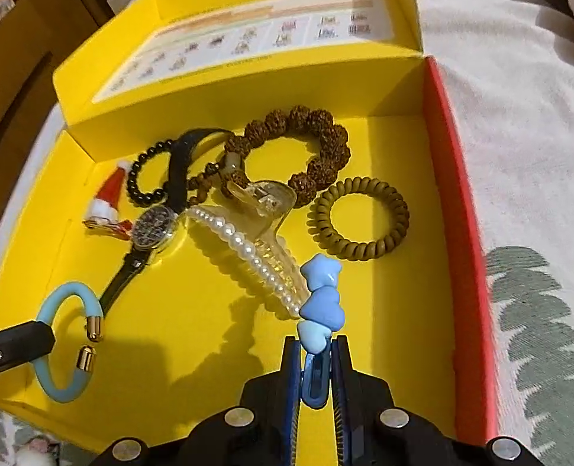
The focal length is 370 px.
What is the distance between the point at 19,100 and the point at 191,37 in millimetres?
889

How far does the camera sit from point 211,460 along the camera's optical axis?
0.062 metres

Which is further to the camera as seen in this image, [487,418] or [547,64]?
[547,64]

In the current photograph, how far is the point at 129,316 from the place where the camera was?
230 millimetres

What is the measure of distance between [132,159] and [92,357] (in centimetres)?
22.1

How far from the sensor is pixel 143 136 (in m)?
0.307

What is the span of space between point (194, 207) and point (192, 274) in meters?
0.045

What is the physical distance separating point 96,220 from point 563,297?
325 millimetres

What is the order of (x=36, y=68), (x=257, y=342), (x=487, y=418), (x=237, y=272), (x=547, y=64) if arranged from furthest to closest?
1. (x=36, y=68)
2. (x=547, y=64)
3. (x=237, y=272)
4. (x=257, y=342)
5. (x=487, y=418)

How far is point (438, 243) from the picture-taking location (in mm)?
198

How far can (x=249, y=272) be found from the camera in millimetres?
220

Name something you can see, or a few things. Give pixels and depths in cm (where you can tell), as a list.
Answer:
- olive coil hair tie (359,219)
- open yellow box (226,350): 19.8 cm
- brown bead bracelet (315,143)
- blue hair clip (319,300): 12.4 cm

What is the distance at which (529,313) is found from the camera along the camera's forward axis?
165 millimetres

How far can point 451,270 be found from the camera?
182 millimetres

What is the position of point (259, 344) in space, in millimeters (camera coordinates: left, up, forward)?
(16, -61, 195)

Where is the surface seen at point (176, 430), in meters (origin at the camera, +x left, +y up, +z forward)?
(0.066, -0.112, 0.182)

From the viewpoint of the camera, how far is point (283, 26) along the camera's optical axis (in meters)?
0.297

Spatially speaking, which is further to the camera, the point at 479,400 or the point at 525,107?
the point at 525,107
